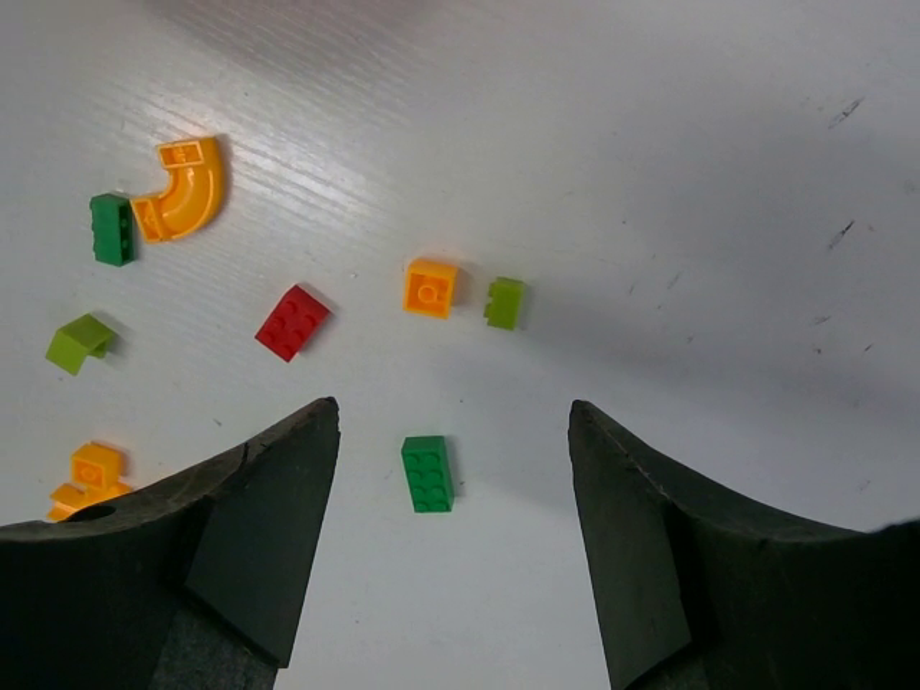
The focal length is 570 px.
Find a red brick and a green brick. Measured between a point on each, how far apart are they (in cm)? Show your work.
Red brick: at (293, 321), depth ≈ 20.4 cm
Green brick: at (429, 473), depth ≈ 22.4 cm
Gap in the image plane ≈ 7.6 cm
Depth gap = 22.4 - 20.4 = 2.0 cm
Distance = sqrt(gap in the image plane^2 + depth gap^2) = sqrt(7.6^2 + 2.0^2) = 7.9 cm
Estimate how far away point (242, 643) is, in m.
0.089
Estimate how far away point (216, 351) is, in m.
0.223
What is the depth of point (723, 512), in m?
0.076
